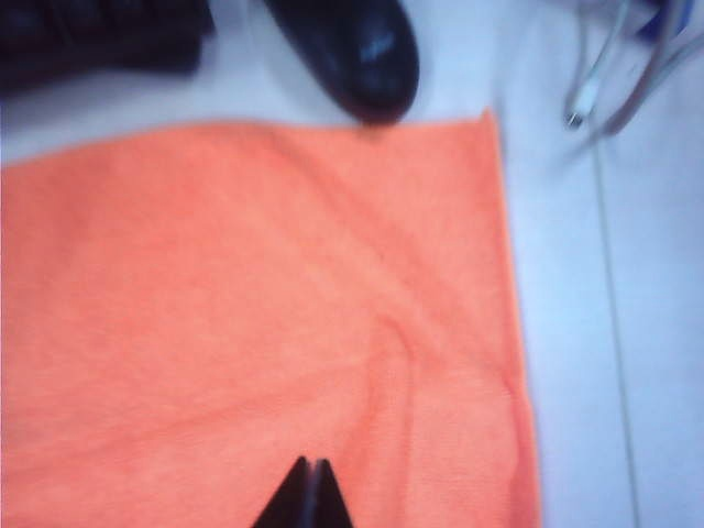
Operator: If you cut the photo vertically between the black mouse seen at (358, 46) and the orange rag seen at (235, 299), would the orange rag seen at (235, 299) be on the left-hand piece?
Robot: Yes.
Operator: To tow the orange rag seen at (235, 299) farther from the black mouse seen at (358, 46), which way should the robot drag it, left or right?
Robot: Left.
